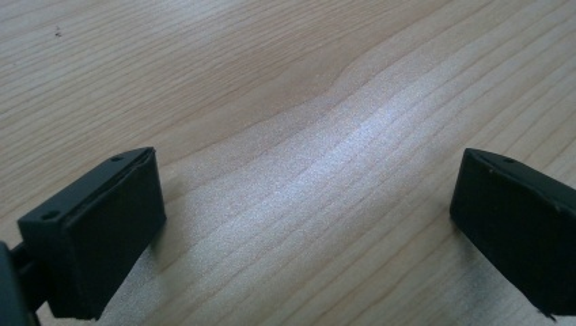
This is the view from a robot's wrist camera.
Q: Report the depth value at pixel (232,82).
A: 0.115 m.
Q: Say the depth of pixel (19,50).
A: 0.120 m.
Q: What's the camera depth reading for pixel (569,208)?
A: 0.056 m.
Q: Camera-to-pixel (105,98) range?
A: 0.112 m.
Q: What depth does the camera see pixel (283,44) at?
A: 0.123 m.
